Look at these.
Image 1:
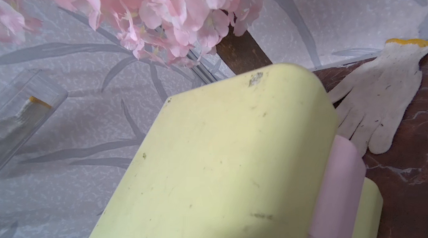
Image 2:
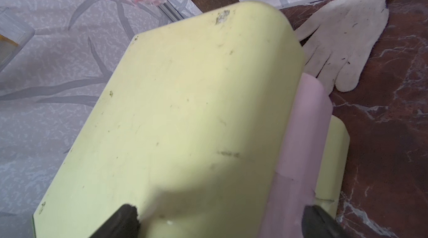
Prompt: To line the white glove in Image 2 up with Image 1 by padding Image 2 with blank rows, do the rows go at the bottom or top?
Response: top

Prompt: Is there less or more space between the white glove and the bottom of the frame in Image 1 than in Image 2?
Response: less

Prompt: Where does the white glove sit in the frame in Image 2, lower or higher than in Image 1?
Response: higher

